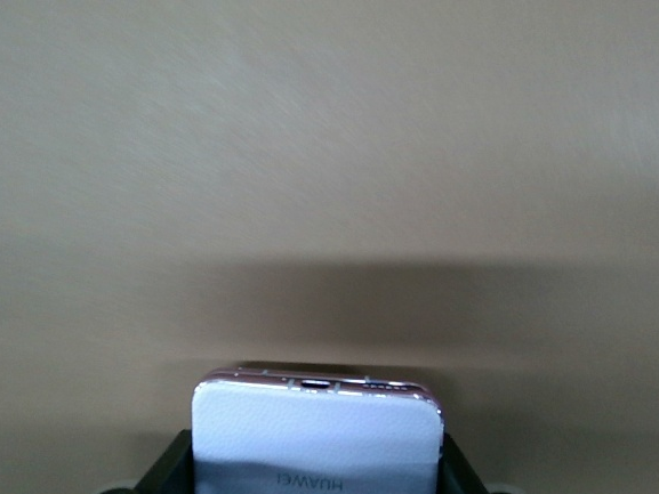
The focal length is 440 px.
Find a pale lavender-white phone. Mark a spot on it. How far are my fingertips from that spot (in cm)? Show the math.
Where the fingertips would meet: at (316, 445), depth: about 16.4 cm
Pale lavender-white phone: at (308, 459), depth: about 12.8 cm
Ahead = object depth - fingertip depth = 12.8 - 16.4 = -3.6 cm
Right of the fingertips: about 0.0 cm
Down from the fingertips: about -1.0 cm
Distance = sqrt(ahead^2 + right^2 + down^2) = sqrt((-3.6)^2 + 0.0^2 + (-1.0)^2) = 3.7 cm
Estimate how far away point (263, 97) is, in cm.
14.1
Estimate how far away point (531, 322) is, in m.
0.155
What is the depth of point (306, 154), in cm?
14.4
